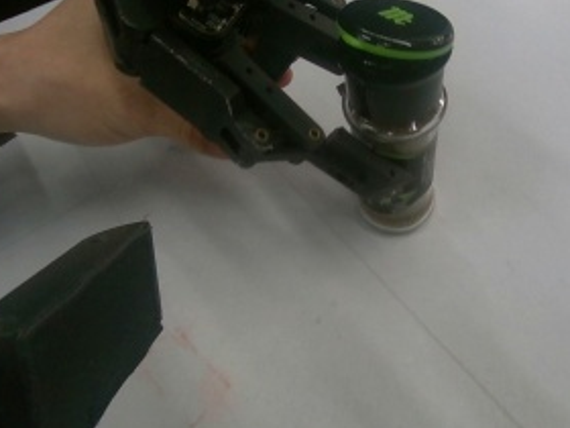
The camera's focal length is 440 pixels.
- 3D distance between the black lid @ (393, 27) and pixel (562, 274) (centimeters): 14.3
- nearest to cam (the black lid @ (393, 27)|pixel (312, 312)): black lid @ (393, 27)
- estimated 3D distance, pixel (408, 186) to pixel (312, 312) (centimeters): 7.6
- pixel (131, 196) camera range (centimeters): 27.8
